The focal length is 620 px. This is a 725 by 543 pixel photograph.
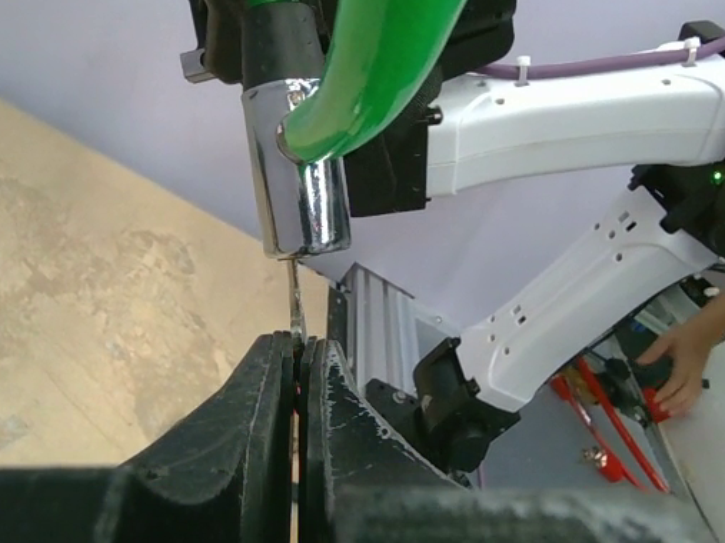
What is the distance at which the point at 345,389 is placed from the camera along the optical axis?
107mm

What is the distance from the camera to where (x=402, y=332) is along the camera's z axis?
2.578 ft

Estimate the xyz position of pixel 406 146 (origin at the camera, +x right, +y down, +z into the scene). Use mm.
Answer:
(24, -68, 335)

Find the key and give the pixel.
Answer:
[295,310]

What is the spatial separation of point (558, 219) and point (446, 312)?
0.661ft

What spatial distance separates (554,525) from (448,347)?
1.747ft

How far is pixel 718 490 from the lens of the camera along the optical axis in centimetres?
256.5

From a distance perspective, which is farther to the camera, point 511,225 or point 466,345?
point 511,225

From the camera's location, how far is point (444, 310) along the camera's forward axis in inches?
34.57

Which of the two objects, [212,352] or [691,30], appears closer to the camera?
[691,30]

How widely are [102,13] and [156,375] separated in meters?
0.390

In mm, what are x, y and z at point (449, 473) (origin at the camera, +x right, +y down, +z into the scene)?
(78, 182, 566)

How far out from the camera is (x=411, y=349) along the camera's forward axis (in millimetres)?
770

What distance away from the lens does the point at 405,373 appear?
72.5 centimetres

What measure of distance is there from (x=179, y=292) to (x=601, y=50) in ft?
1.648

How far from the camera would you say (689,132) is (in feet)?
1.157

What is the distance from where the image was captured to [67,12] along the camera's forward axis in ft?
2.048

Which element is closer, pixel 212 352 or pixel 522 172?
pixel 522 172
